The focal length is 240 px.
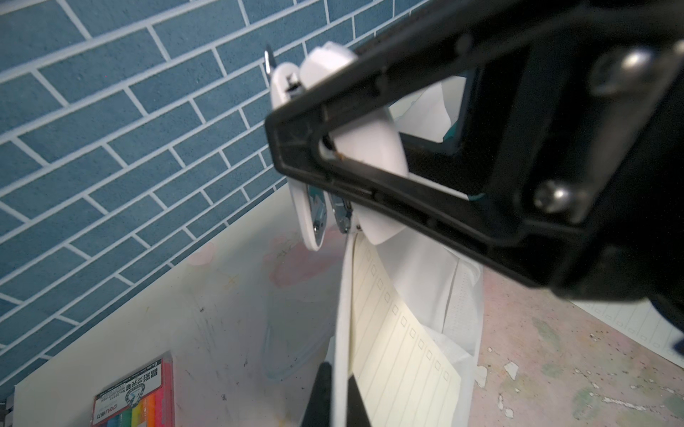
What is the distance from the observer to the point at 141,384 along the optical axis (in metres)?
0.317

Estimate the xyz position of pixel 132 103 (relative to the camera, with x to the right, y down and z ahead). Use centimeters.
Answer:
(-25.5, -14.9, 30.2)

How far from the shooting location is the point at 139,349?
0.364 m

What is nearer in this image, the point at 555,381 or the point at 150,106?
the point at 555,381

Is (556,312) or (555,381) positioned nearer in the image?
(555,381)

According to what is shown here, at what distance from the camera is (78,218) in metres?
0.317

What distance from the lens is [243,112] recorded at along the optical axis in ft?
1.342

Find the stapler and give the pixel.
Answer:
(314, 214)

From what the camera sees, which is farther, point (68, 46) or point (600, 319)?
point (600, 319)

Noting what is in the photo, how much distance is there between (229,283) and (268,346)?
5.13 inches

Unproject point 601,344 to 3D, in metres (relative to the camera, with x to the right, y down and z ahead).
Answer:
(0.304, 0.122, 0.270)

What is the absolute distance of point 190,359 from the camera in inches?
13.38

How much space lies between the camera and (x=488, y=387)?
0.265 m

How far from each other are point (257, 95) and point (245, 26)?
0.089 meters

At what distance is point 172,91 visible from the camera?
1.068 ft

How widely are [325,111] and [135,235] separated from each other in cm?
44.8

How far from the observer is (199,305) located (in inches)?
15.36
